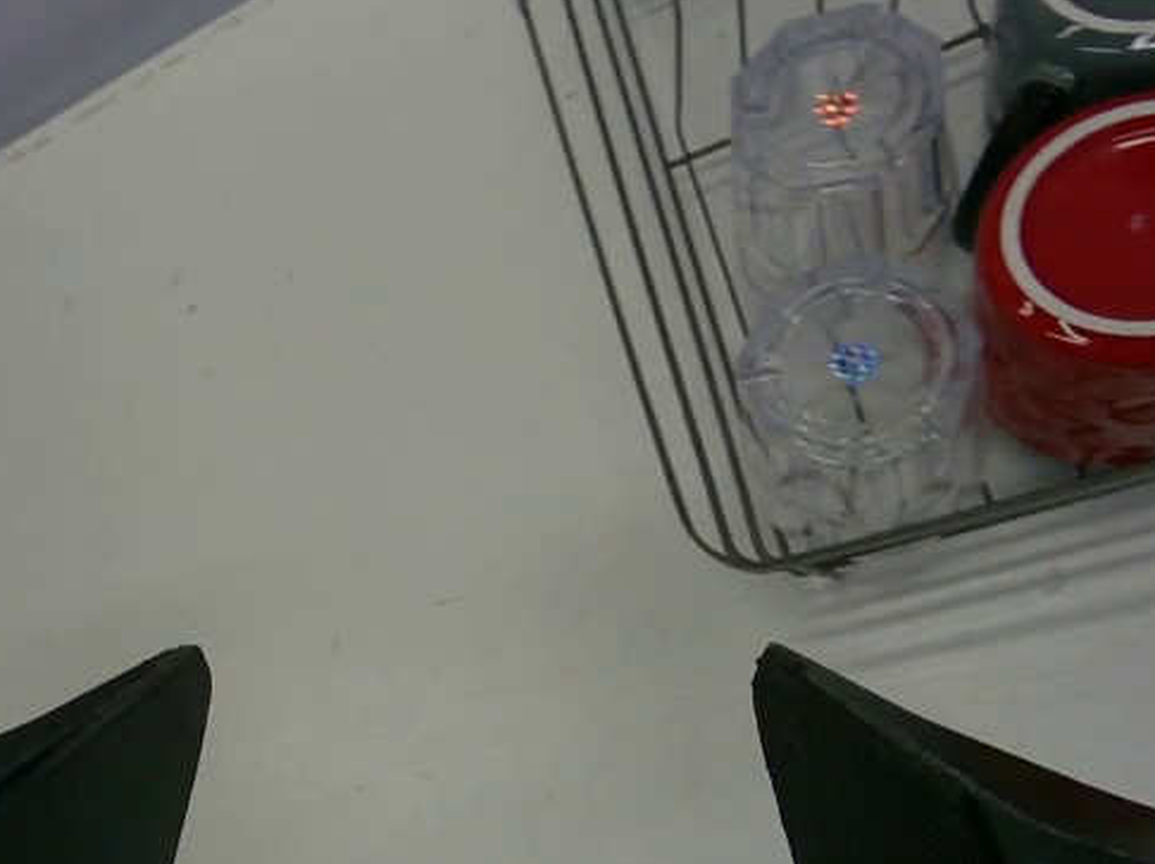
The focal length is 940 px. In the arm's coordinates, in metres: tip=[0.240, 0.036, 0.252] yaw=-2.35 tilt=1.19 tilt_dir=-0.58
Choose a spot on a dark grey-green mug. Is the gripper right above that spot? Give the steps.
Dark grey-green mug: at (1106, 15)
Where the gripper would land: (757, 727)
Offset right in the picture ≈ 0.130 m
Offset up in the picture ≈ 0.184 m
Picture right, in the arm's axes = (cos(yaw), sin(yaw)) = (cos(-2.35), sin(-2.35)) = (-0.703, -0.711)
Picture up, in the arm's axes = (-sin(yaw), cos(yaw)) = (0.711, -0.703)
Move = offset right * picture right + offset up * picture up = 0.130 * (-0.703, -0.711) + 0.184 * (0.711, -0.703) = (0.039, -0.222) m
Target = tip + move = (0.240, 0.036) + (0.039, -0.222) = (0.279, -0.186) m
Distance to move = sqrt(0.039^2 + (-0.222)^2) = 0.225 m
Lined up (within 0.02 m)? 0.225 >= 0.02, so no
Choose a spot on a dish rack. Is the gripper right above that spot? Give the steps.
Dish rack: at (656, 351)
Where the gripper would land: (757, 727)
Offset right in the picture ≈ -0.032 m
Offset up in the picture ≈ 0.164 m
Picture right, in the arm's axes = (cos(yaw), sin(yaw)) = (cos(-2.35), sin(-2.35)) = (-0.703, -0.711)
Picture up, in the arm's axes = (-sin(yaw), cos(yaw)) = (0.711, -0.703)
Move = offset right * picture right + offset up * picture up = -0.032 * (-0.703, -0.711) + 0.164 * (0.711, -0.703) = (0.139, -0.093) m
Target = tip + move = (0.240, 0.036) + (0.139, -0.093) = (0.379, -0.057) m
Distance to move = sqrt(0.139^2 + (-0.093)^2) = 0.167 m
Lined up (within 0.02 m)? 0.167 >= 0.02, so no
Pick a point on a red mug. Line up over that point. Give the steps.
Red mug: at (1106, 274)
Where the gripper would land: (757, 727)
Offset right in the picture ≈ 0.119 m
Offset up in the picture ≈ 0.110 m
Picture right, in the arm's axes = (cos(yaw), sin(yaw)) = (cos(-2.35), sin(-2.35)) = (-0.703, -0.711)
Picture up, in the arm's axes = (-sin(yaw), cos(yaw)) = (0.711, -0.703)
Move = offset right * picture right + offset up * picture up = 0.119 * (-0.703, -0.711) + 0.110 * (0.711, -0.703) = (-0.005, -0.162) m
Target = tip + move = (0.240, 0.036) + (-0.005, -0.162) = (0.235, -0.126) m
Distance to move = sqrt((-0.005)^2 + (-0.162)^2) = 0.162 m
Lined up already (within 0.02 m)? 0.162 >= 0.02, so no
